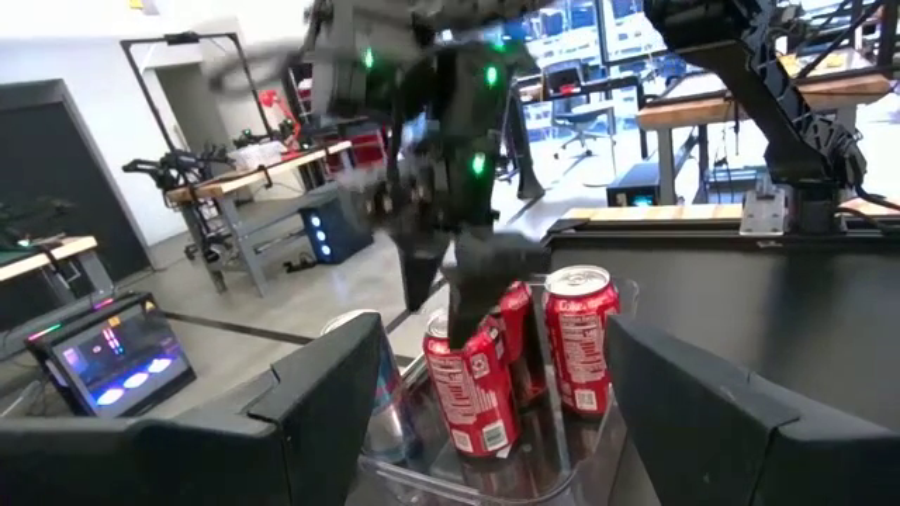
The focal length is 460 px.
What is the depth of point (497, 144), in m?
0.313
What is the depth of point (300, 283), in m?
3.223
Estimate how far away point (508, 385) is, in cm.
37.1
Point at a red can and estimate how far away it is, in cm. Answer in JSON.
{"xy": [582, 295], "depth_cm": 36.0}
